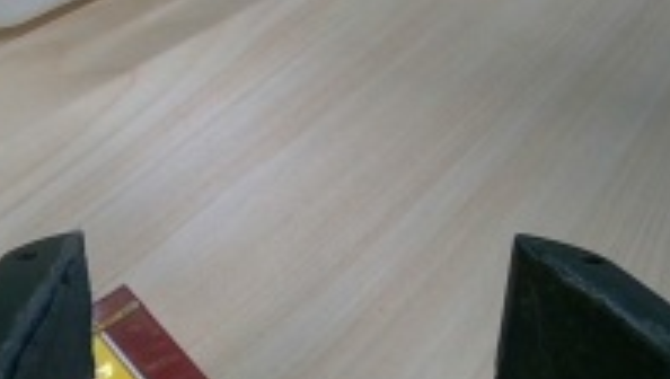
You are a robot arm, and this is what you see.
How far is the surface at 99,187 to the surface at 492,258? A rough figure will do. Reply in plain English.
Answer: About 116 millimetres.
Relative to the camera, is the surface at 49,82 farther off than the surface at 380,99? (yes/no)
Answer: no
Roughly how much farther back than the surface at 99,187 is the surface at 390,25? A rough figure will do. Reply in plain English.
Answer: About 85 millimetres.
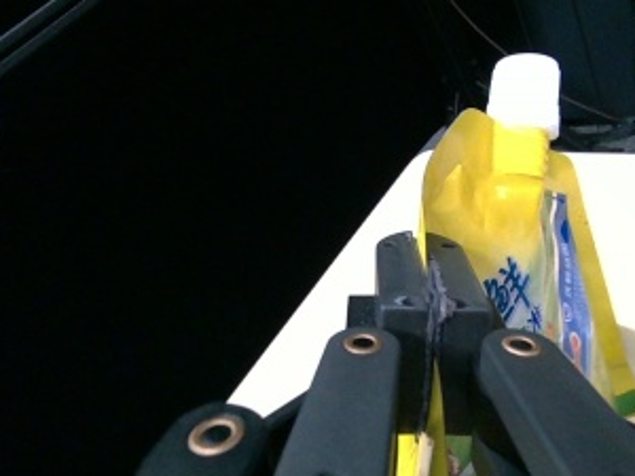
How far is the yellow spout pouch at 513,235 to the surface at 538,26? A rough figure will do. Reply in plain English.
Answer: About 1293 millimetres.
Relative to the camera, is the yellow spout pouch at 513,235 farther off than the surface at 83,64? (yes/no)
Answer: no
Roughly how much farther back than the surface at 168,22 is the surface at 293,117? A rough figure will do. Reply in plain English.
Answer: About 203 millimetres.
